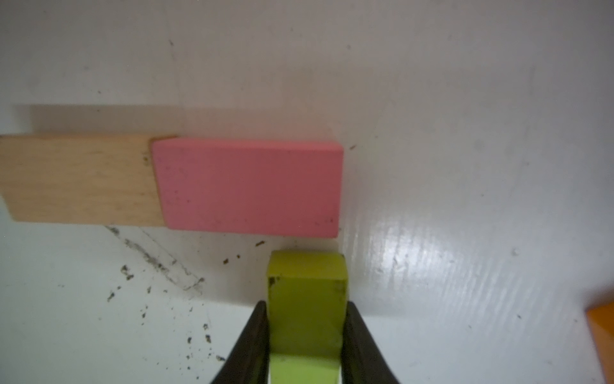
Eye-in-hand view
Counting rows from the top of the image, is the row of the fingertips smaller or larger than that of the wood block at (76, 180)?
larger
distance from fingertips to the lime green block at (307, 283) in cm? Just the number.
2.9
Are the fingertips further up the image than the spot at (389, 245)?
no
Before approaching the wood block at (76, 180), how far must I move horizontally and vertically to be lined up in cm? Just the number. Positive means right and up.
-7.8, 5.9
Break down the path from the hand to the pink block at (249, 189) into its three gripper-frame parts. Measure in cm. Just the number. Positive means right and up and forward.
-1.8, 5.8, -0.1
